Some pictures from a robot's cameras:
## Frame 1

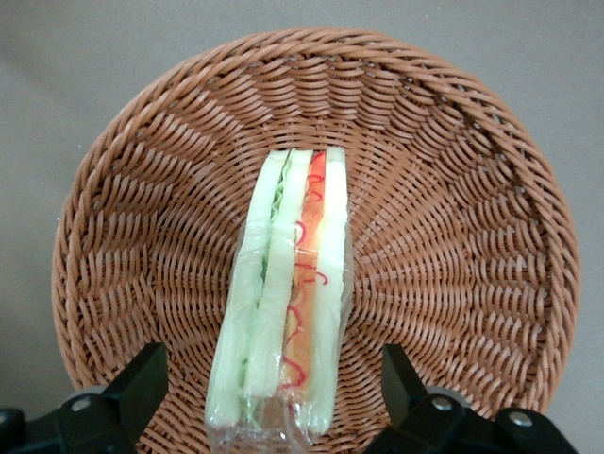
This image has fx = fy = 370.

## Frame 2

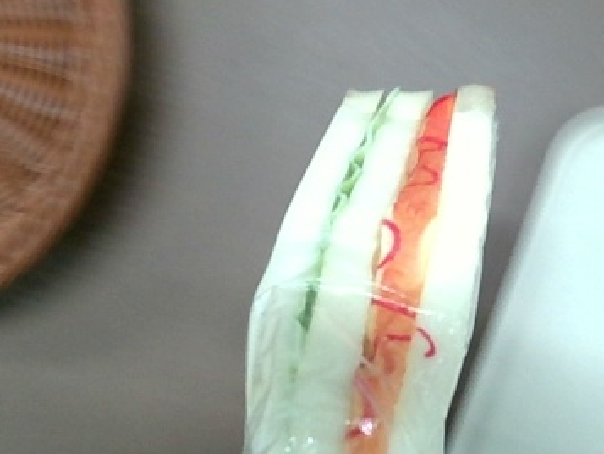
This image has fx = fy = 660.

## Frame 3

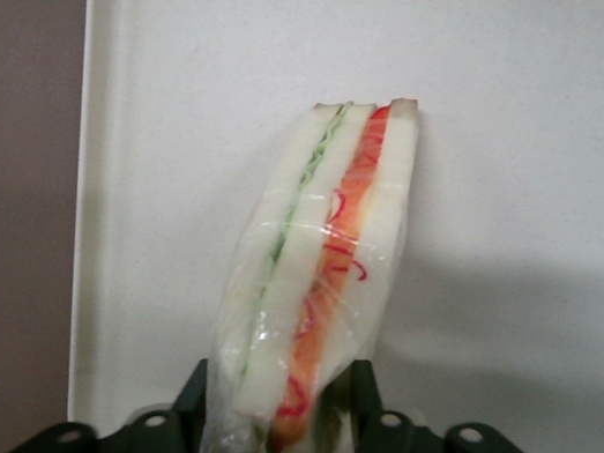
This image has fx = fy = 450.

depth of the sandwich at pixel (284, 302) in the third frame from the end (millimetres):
153
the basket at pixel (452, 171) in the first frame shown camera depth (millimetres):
228
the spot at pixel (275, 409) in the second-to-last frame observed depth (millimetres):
129
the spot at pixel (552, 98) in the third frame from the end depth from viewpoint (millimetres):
244
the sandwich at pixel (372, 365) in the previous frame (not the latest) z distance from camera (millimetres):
129
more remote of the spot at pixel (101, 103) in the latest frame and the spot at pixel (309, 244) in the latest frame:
spot at pixel (101, 103) in the latest frame
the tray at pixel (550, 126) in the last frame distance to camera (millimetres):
185
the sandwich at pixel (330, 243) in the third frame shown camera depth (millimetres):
138
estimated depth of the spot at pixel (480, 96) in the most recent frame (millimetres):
189
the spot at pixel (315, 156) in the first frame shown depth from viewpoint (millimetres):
208
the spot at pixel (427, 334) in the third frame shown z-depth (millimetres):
203
